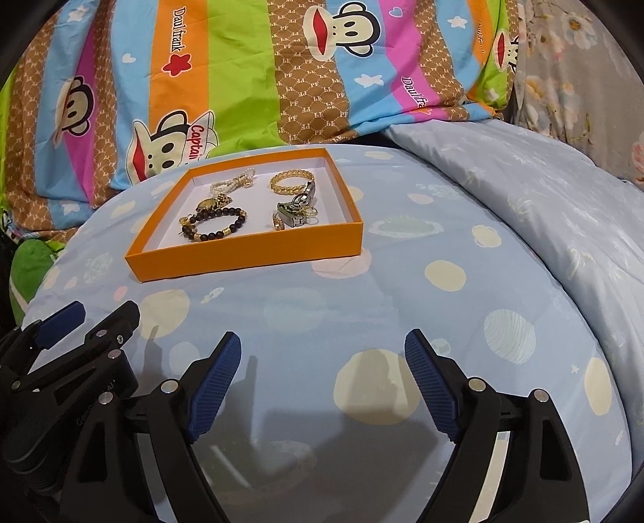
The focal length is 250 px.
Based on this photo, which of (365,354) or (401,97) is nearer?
(365,354)

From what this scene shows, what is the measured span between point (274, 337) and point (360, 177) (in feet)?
0.812

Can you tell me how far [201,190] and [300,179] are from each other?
14.7 cm

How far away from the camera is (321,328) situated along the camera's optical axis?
15.5cm

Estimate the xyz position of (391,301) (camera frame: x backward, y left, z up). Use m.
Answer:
(-0.168, -0.047, -0.021)

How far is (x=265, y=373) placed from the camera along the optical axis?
133 mm

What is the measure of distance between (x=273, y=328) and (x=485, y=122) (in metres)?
0.816

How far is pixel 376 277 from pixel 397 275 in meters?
0.017

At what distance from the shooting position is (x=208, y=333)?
6.04 inches

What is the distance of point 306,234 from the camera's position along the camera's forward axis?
0.183 metres

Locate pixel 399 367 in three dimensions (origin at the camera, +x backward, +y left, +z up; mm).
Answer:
(-132, -44, -56)

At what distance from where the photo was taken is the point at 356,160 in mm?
368

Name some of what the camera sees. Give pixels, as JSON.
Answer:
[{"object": "plain light blue duvet", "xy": [543, 193]}]

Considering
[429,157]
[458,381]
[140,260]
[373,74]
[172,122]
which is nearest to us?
[458,381]

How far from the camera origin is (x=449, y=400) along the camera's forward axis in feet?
0.209

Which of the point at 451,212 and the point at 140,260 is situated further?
the point at 451,212

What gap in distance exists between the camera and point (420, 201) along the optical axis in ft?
0.873

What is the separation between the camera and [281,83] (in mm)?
417
